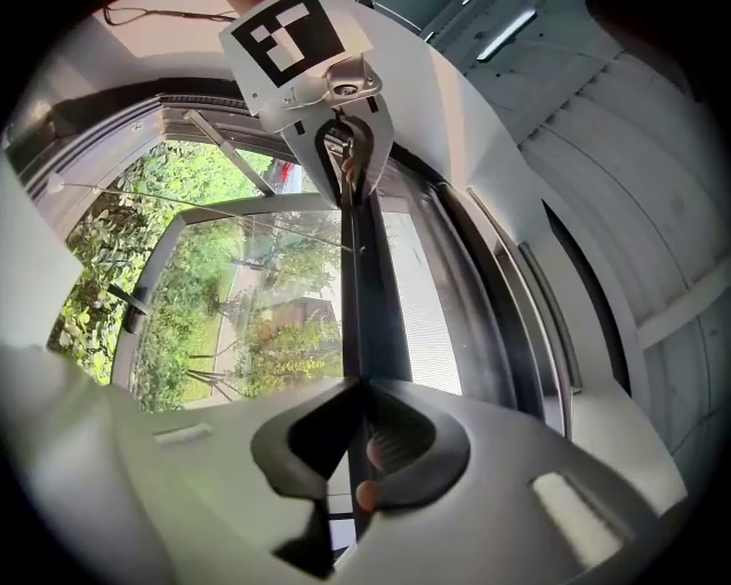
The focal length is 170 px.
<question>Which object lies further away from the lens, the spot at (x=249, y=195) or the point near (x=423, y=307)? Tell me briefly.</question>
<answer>The spot at (x=249, y=195) is further.</answer>
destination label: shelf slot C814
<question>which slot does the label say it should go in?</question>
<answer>the label says it should go in shelf slot C814.</answer>
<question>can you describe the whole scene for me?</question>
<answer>a pale gripper with dark jaws is in front of a dark-framed window, and a black and white square marker is at the top. through the glass you can see leafy greenery and a path. on the right there's a pale ceiling or wall with a bright strip light.</answer>
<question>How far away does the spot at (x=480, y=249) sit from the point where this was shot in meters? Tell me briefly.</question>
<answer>Estimated at 0.322 m.</answer>
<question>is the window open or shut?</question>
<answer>it's open</answer>
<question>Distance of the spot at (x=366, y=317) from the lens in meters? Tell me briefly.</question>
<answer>About 0.125 m from the camera.</answer>
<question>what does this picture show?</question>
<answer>it's a fisheye view from a gripper next to an open window, with green plants and a path outside.</answer>
